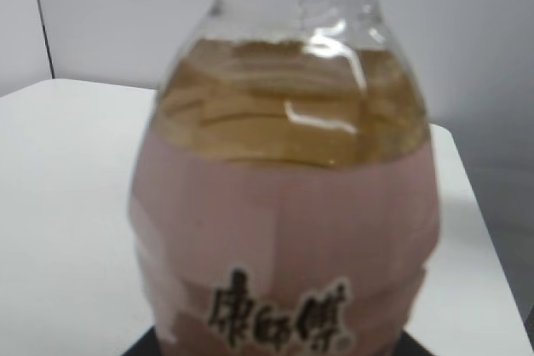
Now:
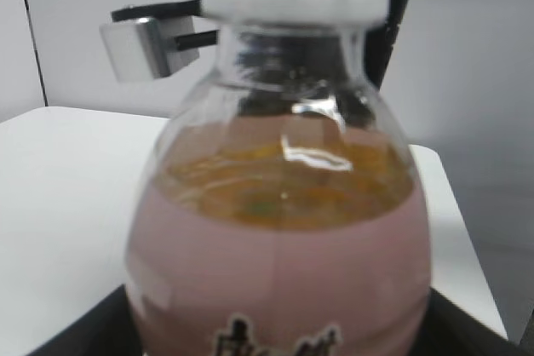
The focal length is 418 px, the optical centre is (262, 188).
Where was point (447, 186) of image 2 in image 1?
[460, 166]
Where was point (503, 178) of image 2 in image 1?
[518, 159]
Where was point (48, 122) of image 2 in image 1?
[55, 94]
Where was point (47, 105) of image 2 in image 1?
[54, 77]
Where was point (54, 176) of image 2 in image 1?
[61, 149]
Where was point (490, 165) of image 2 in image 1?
[505, 145]
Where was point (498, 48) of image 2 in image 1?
[519, 22]
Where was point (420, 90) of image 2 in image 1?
[435, 66]
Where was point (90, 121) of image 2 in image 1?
[97, 94]
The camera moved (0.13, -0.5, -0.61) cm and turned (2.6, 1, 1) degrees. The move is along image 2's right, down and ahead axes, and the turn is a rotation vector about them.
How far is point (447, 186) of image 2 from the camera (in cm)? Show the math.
Match in image 1: (460, 166)
Lens distortion: small
Without the rotation = (460, 166) rotated by (-2.6, -1, -1) degrees = (451, 182)
Parallax in x = 451 - 447 = 4 px, too small to triangulate
Estimated depth ≈ 41.3 cm
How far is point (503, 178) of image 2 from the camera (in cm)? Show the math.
Match in image 1: (518, 159)
Lens distortion: small
Without the rotation = (518, 159) rotated by (-2.6, -1, -1) degrees = (507, 174)
Parallax in x = 507 - 503 = 4 px, too small to triangulate
Estimated depth ≈ 50.4 cm
